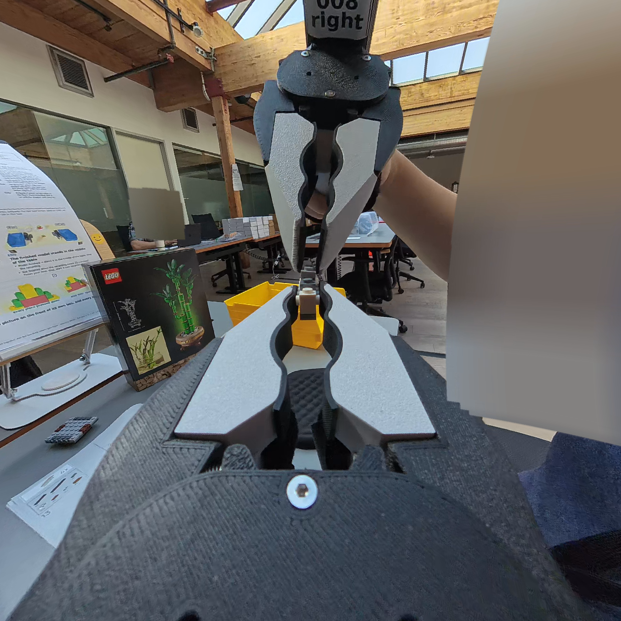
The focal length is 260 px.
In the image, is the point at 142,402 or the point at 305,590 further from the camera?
the point at 142,402

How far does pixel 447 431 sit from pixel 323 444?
354 mm

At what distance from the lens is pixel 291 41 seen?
367.7 centimetres

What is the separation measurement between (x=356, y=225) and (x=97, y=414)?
2053 millimetres

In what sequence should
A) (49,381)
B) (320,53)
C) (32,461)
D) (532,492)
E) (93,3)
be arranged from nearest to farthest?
(320,53), (532,492), (32,461), (49,381), (93,3)

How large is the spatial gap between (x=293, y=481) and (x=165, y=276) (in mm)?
578

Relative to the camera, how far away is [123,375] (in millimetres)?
595

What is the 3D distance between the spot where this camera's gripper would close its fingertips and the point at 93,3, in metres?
5.28

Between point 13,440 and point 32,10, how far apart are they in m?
5.30

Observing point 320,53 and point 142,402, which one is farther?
point 142,402

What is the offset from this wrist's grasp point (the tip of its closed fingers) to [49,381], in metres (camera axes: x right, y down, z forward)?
(-0.560, 0.167, 0.406)

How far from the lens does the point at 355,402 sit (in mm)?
71

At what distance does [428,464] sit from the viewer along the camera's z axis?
0.06 meters

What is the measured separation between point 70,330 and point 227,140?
16.587 feet

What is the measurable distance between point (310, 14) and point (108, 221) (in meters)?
5.19

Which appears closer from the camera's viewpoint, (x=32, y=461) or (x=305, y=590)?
(x=305, y=590)

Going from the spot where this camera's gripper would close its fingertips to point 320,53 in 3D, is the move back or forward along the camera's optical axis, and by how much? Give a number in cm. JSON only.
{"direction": "forward", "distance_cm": 1.9}

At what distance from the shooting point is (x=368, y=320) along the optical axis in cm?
10.4

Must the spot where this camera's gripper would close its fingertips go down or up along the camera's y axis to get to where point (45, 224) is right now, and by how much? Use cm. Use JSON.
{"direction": "up", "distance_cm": 15.5}

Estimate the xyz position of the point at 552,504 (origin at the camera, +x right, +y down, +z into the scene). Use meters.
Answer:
(0.183, 0.147, 0.197)

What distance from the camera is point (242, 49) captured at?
153.59 inches

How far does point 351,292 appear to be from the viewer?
221.7 cm

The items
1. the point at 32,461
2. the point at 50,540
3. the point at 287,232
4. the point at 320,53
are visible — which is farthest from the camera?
the point at 32,461

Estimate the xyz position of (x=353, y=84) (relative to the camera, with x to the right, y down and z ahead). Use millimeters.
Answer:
(27, -141, 163)

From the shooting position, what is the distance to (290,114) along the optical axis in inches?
6.34

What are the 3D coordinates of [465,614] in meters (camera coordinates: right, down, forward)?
(0.022, 0.043, 0.037)

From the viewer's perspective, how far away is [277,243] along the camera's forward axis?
4.43 metres
